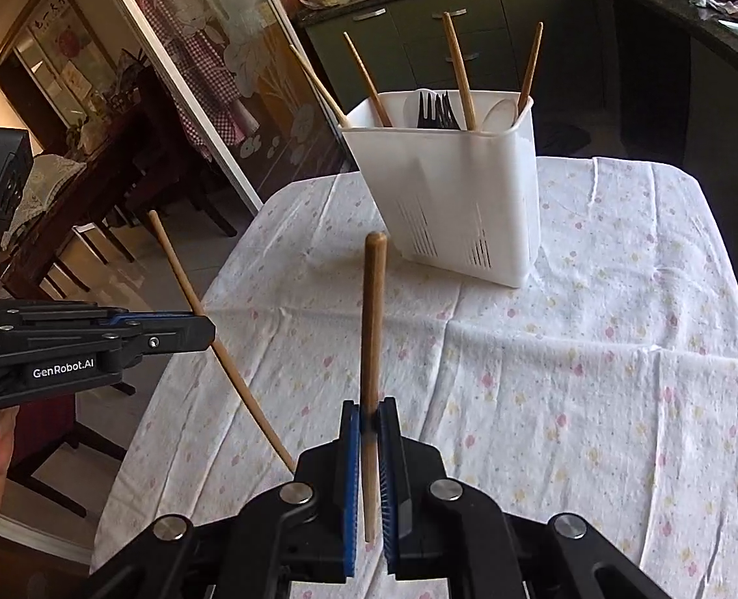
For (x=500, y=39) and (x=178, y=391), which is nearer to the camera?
(x=178, y=391)

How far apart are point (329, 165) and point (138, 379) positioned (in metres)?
1.32

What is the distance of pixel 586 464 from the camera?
0.23 m

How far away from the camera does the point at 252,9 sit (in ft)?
4.08

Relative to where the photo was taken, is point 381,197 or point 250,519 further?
point 381,197

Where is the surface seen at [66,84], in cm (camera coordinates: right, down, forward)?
(-279.9, -206.8, 253.5)

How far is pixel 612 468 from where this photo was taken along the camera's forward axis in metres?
0.22

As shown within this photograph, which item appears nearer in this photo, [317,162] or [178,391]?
[178,391]

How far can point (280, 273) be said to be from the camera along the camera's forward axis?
46.7 cm

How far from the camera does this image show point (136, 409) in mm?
1463

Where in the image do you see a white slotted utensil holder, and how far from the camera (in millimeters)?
(455,193), 284 millimeters

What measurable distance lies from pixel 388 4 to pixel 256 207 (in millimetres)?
1062

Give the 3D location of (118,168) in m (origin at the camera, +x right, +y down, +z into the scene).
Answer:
(-1.296, -0.702, 1.715)

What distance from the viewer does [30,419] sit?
0.98 meters

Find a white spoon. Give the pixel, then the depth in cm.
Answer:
(500,114), 26.1 cm

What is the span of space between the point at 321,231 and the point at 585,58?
165.7cm

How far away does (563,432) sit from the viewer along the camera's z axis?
24.9 centimetres

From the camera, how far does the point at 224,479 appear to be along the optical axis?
0.32 metres

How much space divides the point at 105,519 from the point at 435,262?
0.45 meters
